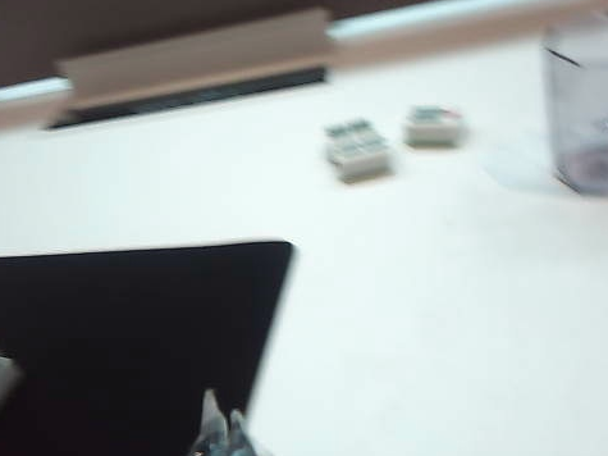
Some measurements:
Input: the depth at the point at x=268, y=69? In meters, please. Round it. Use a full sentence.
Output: In camera coordinates, the point at x=268, y=69 has a depth of 0.72 metres.
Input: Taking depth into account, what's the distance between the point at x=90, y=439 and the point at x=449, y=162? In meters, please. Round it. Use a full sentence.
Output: The vector from the point at x=90, y=439 to the point at x=449, y=162 has a length of 0.33 metres.
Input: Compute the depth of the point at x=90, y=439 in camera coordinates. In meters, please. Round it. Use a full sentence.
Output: Seen from the camera, the point at x=90, y=439 lies at a depth of 0.33 metres.
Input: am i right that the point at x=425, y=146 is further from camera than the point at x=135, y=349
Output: Yes
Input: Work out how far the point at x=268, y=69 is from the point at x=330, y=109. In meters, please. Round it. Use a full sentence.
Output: The distance from the point at x=268, y=69 to the point at x=330, y=109 is 0.16 metres.
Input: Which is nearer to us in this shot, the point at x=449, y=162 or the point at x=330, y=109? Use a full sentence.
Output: Between the point at x=449, y=162 and the point at x=330, y=109, the one that comes first in depth is the point at x=449, y=162.
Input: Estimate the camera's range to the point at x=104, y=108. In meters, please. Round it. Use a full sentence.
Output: The photo places the point at x=104, y=108 at a depth of 0.74 metres.
